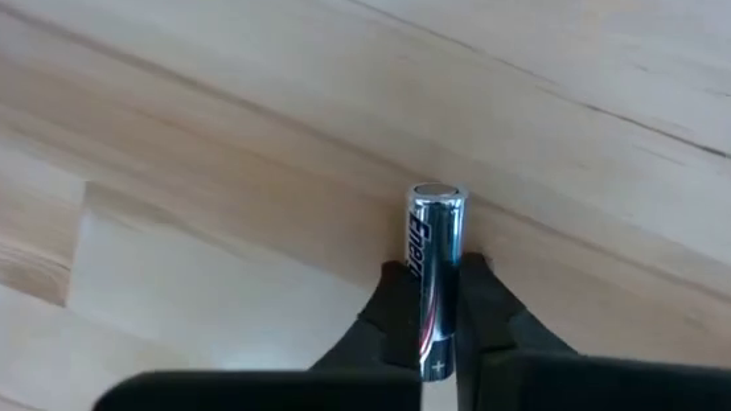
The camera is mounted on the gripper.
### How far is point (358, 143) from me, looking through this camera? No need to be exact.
Looks like 4 in.

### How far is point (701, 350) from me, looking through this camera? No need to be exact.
Looks like 5 in.

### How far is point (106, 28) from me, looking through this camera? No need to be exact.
Looks like 4 in.

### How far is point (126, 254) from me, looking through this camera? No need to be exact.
Looks like 5 in.

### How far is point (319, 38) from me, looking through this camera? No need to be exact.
Looks like 4 in.

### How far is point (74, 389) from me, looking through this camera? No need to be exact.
Looks like 5 in.

